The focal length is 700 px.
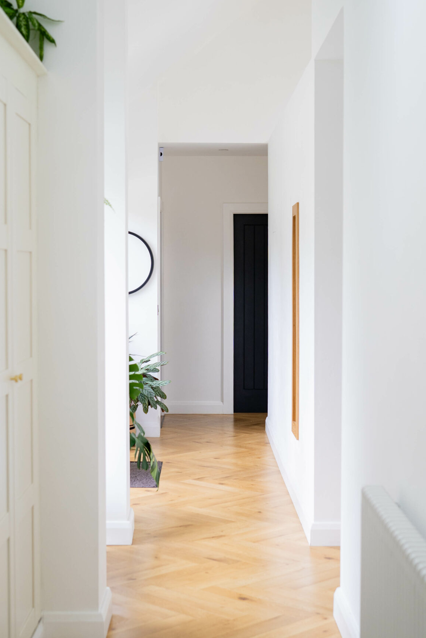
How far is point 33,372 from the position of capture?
7.80ft

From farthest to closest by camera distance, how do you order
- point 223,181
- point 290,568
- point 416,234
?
point 223,181
point 290,568
point 416,234

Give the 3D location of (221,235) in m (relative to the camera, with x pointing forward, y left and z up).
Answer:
(6.86, -0.08, 0.81)

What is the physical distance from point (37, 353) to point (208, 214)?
459cm

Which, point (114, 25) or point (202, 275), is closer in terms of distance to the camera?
point (114, 25)

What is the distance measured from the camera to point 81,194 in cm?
241

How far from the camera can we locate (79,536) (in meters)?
2.47

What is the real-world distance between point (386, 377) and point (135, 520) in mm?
2223

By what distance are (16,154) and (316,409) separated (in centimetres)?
195

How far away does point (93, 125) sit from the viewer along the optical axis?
2.41 metres

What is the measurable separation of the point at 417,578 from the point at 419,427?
1.34ft

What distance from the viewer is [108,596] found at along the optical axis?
8.76ft

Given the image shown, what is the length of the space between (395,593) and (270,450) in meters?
3.91

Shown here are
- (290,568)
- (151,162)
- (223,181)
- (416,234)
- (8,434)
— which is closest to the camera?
(416,234)

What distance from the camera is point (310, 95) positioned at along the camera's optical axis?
347 cm

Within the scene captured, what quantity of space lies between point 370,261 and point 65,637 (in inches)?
66.1

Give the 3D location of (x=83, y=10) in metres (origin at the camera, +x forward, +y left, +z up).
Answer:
(2.38, 0.44, 1.06)

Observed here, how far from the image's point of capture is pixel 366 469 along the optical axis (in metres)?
2.30

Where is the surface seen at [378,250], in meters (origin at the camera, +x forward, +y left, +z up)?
(2.11, -0.49, 0.20)

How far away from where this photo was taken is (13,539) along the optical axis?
6.81 feet

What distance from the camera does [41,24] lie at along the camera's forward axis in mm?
2370

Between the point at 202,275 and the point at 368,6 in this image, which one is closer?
the point at 368,6

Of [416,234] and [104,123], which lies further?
[104,123]
